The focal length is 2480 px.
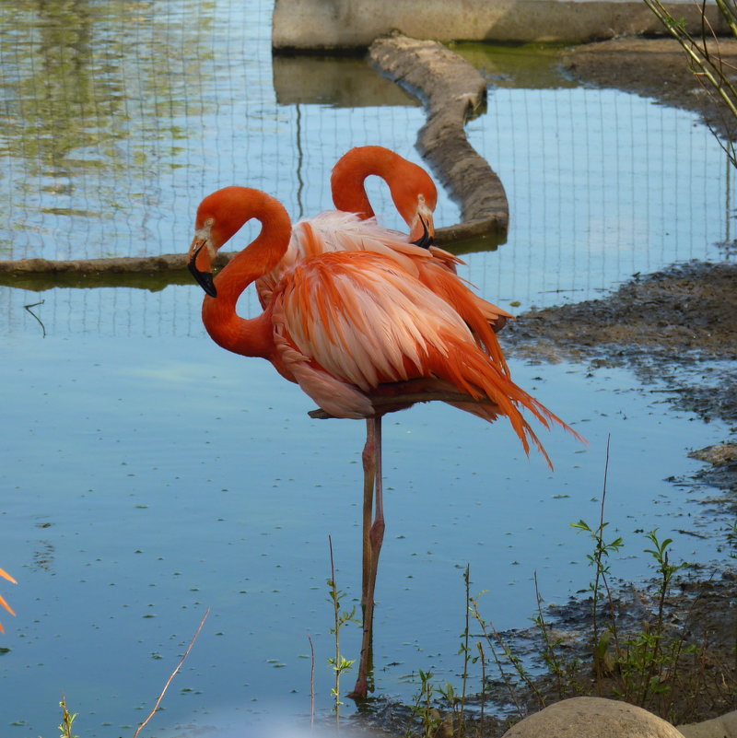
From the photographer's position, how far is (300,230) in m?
7.76

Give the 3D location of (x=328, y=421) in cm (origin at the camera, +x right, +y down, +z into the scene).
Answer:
(-17, 22, 1037)

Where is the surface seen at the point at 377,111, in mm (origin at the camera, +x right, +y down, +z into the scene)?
(79, -2307, 22219)

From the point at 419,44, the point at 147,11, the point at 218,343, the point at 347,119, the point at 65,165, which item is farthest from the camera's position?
the point at 147,11

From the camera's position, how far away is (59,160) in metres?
18.4

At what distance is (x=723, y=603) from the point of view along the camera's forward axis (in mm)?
7387

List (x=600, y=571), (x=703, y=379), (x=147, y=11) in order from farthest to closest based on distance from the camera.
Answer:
(x=147, y=11)
(x=703, y=379)
(x=600, y=571)

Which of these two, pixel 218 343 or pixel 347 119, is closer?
pixel 218 343

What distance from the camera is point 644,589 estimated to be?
773cm

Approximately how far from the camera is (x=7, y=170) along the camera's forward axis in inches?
702

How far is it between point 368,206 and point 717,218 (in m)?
7.84

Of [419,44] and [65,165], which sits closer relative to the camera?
[65,165]

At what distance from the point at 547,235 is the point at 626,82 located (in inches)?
374

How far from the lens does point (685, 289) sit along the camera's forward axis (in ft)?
42.9

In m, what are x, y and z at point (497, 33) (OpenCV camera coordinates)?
(1.48, -3.87, 28.56)

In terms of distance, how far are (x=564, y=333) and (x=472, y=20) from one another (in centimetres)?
1671

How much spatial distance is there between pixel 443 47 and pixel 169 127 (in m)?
6.42

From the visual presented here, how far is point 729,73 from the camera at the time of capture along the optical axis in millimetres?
23672

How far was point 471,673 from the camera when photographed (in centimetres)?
706

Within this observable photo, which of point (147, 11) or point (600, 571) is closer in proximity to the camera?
point (600, 571)

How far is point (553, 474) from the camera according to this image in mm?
9352

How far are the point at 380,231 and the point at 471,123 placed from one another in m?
13.5

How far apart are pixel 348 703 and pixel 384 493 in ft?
7.24
